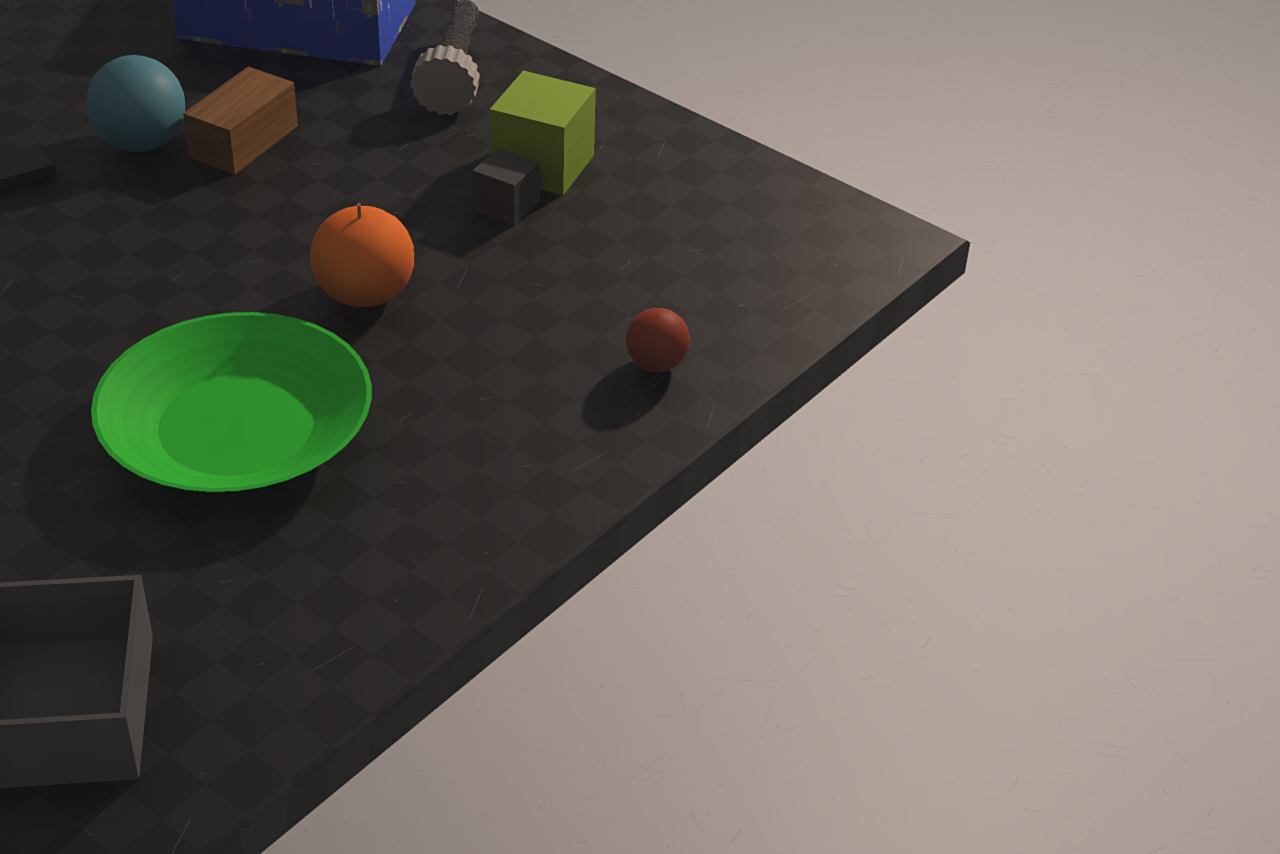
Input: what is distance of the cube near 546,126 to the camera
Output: About 4.4 feet from the camera.
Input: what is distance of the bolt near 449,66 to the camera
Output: About 4.6 feet from the camera.
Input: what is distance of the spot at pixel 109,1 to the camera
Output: About 5.0 feet from the camera.
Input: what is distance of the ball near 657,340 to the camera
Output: About 3.9 feet from the camera.
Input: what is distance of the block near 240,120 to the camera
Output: About 4.4 feet from the camera.
